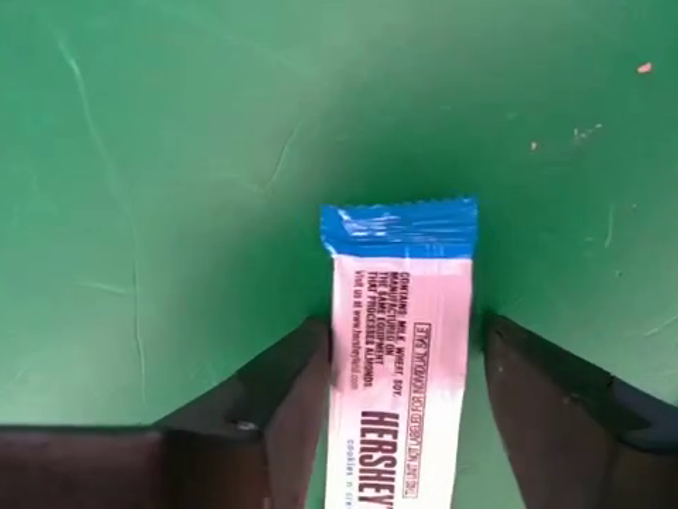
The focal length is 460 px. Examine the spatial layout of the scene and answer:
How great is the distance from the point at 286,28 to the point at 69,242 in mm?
65

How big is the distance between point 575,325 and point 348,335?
0.05 metres

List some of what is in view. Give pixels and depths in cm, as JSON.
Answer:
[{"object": "white-and-blue wrapped candy bar", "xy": [397, 369], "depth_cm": 9.4}]

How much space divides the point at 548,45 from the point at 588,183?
0.03 meters

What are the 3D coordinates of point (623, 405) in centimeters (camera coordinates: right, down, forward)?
(3.9, 2.1, 6.1)

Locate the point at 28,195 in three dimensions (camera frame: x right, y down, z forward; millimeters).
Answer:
(-67, -13, 99)

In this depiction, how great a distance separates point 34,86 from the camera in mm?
94

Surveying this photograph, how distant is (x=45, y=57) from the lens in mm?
92

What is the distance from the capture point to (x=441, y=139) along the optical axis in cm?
9.3

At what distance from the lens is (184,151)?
0.10 metres

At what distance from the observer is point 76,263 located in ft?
0.34

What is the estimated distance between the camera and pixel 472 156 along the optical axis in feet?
0.31

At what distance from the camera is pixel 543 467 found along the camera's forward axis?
73 millimetres

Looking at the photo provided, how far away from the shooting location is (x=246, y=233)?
99 millimetres

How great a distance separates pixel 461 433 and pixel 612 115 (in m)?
0.08
